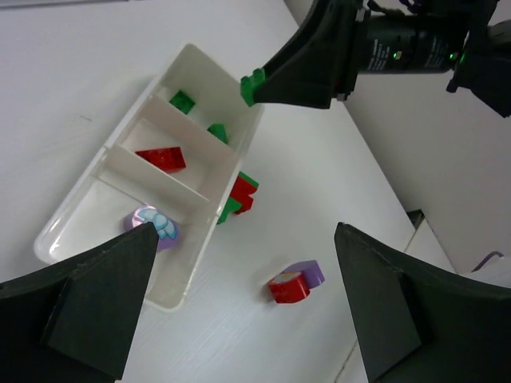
The side of the image the green lego seen at (181, 100) must move toward to reach the purple brick seen at (309, 269) is the right.
The gripper backs away from the white tray seen at (120, 181) by moving to the right.
Toward the green lego seen at (181, 100), the white tray seen at (120, 181) must move in the image in this vertical direction: up.
The way the purple brick seen at (309, 269) must go, vertically in the frame, to land at the green brick seen at (217, 128) is up.
In this photo, the way the purple brick seen at (309, 269) must go, left or right, to reach the green brick seen at (217, 128) is left.
